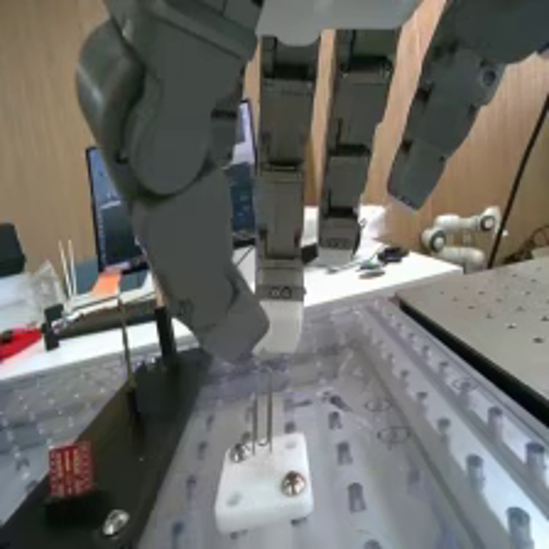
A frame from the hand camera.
From this photo, how wide is the red block located at [69, 469]? Tell me briefly.

Close to 19 mm.

Please compare the red block located at [69, 469] and the dark plate and say which is nearer to the camera. Tell me briefly.

That's the red block.

Find the real distance, not the image one, between the small white block located at [263, 488] and the red block located at [69, 469]. Tell me briefly.

It's about 89 mm.

